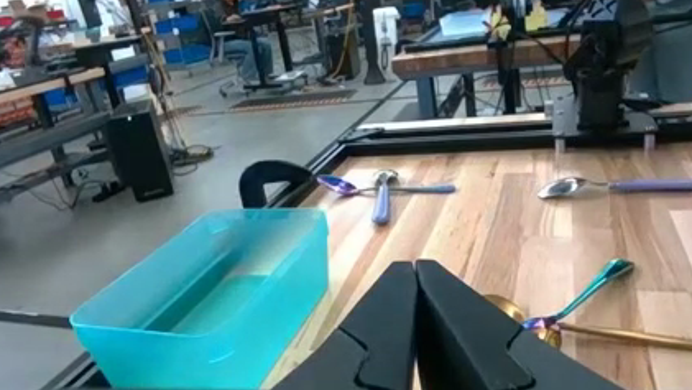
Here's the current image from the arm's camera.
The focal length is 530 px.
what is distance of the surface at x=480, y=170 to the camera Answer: Close to 68.0 centimeters.
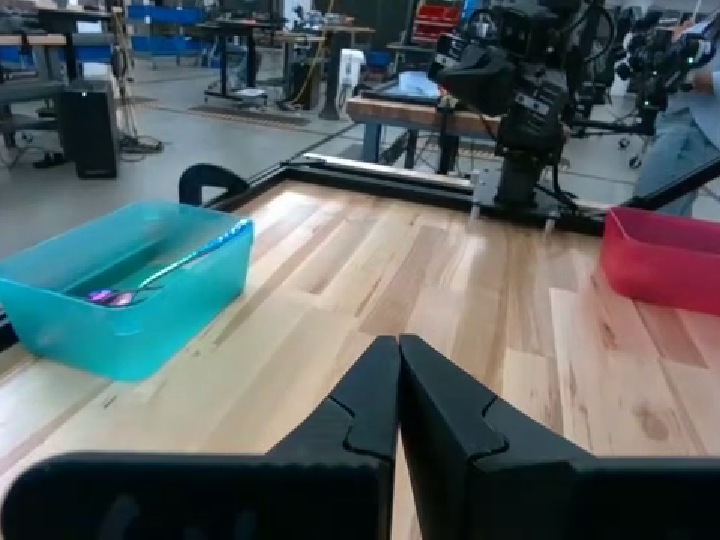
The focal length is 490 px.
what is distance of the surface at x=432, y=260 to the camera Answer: Close to 57.5 centimeters.
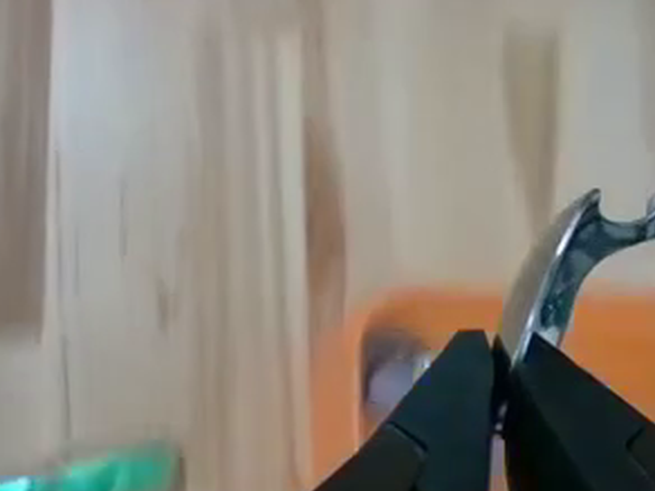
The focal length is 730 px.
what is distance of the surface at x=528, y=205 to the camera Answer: Close to 30.7 centimeters.
